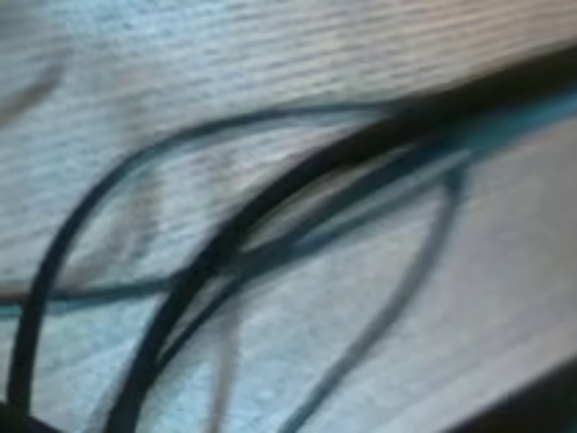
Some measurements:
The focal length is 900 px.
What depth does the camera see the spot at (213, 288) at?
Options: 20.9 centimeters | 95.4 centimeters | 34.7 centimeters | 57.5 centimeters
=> 20.9 centimeters
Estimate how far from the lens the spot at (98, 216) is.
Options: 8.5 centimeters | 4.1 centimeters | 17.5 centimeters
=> 17.5 centimeters
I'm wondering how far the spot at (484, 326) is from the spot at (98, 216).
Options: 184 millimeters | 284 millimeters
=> 184 millimeters
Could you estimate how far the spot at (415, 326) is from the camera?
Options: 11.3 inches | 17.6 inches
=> 11.3 inches
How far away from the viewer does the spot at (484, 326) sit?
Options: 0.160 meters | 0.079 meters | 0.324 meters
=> 0.324 meters
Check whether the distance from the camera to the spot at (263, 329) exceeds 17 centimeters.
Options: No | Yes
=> Yes
